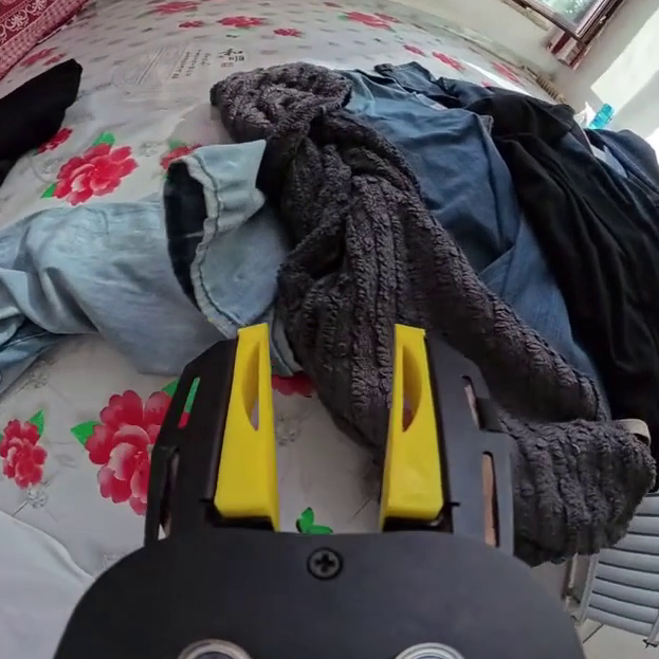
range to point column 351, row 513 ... 33.0 cm
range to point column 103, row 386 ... 31.4 cm
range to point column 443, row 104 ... 64.8 cm
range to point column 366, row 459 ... 35.6 cm
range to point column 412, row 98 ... 61.6 cm
